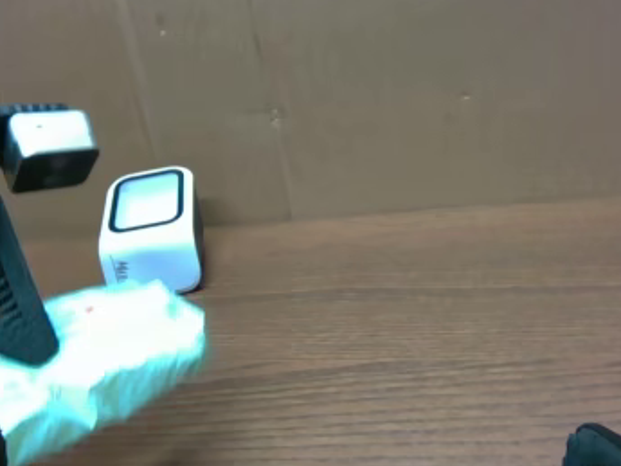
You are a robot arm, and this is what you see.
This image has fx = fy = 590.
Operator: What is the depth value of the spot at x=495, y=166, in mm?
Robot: 584 mm
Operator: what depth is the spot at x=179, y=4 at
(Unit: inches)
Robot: 22.7 in
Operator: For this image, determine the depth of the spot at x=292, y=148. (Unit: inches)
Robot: 24.4 in
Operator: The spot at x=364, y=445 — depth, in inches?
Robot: 13.4 in
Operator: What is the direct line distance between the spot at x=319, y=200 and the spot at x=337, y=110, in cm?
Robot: 10.2 cm
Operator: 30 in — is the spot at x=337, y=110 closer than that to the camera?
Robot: Yes
